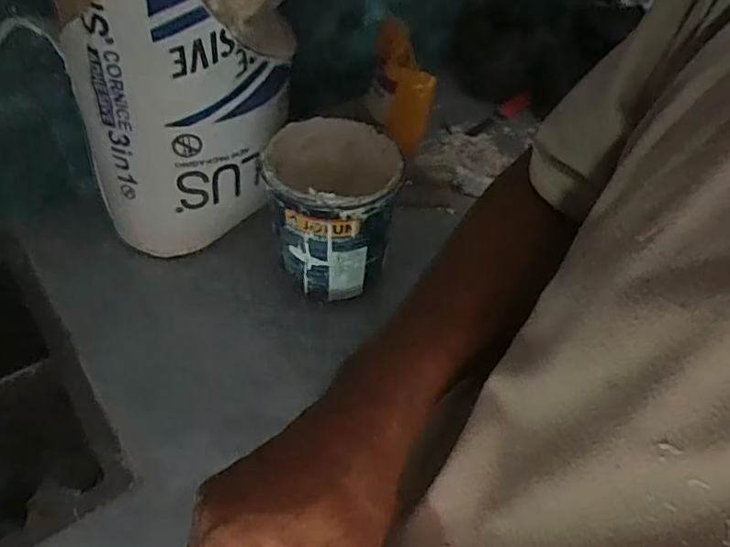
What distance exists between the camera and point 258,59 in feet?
1.985

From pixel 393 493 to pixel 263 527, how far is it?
6.3cm

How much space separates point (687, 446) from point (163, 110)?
566mm

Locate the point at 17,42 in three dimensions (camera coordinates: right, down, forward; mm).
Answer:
(-403, -268, 652)

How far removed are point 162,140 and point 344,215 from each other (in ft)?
0.723

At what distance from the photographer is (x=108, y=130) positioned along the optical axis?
60.4cm

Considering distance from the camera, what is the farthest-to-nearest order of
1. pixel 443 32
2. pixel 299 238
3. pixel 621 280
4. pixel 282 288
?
pixel 443 32 → pixel 282 288 → pixel 299 238 → pixel 621 280

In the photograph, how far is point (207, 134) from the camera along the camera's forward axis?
619 mm

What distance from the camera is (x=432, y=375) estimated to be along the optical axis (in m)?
0.290

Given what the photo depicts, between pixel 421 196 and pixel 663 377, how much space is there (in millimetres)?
667

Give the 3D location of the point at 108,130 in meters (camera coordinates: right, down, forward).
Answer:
(-0.276, -0.154, 0.604)

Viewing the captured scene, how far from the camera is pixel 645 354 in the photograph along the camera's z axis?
181 mm

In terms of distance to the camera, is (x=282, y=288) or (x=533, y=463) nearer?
(x=533, y=463)

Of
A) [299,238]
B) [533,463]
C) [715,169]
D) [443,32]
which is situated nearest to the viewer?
[715,169]

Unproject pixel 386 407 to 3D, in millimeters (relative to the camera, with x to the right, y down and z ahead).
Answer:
(10, 66, 276)

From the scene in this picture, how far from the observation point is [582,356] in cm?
20.7

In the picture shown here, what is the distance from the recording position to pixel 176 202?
2.201 ft

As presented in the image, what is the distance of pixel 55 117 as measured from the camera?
720mm

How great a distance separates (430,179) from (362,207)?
0.272 m

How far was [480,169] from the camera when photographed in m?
0.900

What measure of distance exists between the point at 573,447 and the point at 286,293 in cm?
53.5

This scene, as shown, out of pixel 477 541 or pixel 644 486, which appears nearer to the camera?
pixel 644 486
